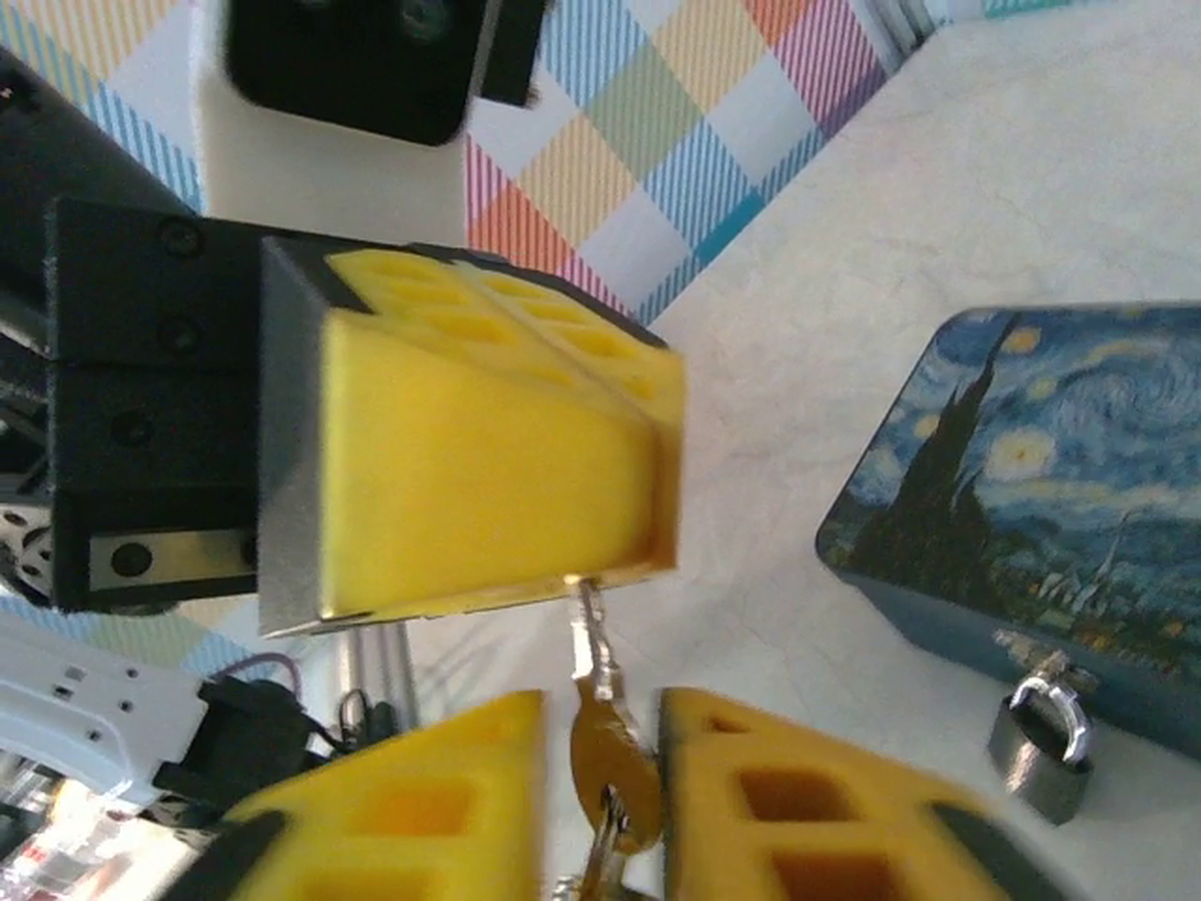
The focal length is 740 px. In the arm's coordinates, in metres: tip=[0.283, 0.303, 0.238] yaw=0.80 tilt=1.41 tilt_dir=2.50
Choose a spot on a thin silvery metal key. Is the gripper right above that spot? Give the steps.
Thin silvery metal key: at (610, 759)
Where the gripper would land: (603, 731)
Error right in the image ~ 0.005 m
Error up in the image ~ -0.006 m
Image right, in the arm's axes = (cos(yaw), sin(yaw)) = (cos(0.80), sin(0.80)) = (0.697, 0.717)
Image up, in the arm's axes = (-sin(yaw), cos(yaw)) = (-0.717, 0.697)
Move = error right * image right + error up * image up = 0.005 * (0.697, 0.717) + (-0.006) * (-0.717, 0.697) = (0.008, -0.001) m
Goal = tip + move = (0.283, 0.303) + (0.008, -0.001) = (0.291, 0.302) m
Length of the move = sqrt(0.008**2 + (-0.001)**2) = 0.008 m
Lined up (within 0.02 m)? 0.008 < 0.02, so yes
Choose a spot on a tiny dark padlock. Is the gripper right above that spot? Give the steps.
Tiny dark padlock: at (1040, 731)
Where the gripper would land: (603, 731)
Error right in the image ~ 0.030 m
Error up in the image ~ 0.081 m
Image right, in the arm's axes = (cos(yaw), sin(yaw)) = (cos(0.80), sin(0.80)) = (0.697, 0.717)
Image up, in the arm's axes = (-sin(yaw), cos(yaw)) = (-0.717, 0.697)
Move = error right * image right + error up * image up = 0.030 * (0.697, 0.717) + 0.081 * (-0.717, 0.697) = (-0.037, 0.078) m
Goal = tip + move = (0.283, 0.303) + (-0.037, 0.078) = (0.246, 0.381) m
Length of the move = sqrt((-0.037)**2 + 0.078**2) = 0.086 m
Lined up (within 0.02 m)? 0.086 >= 0.02, so no
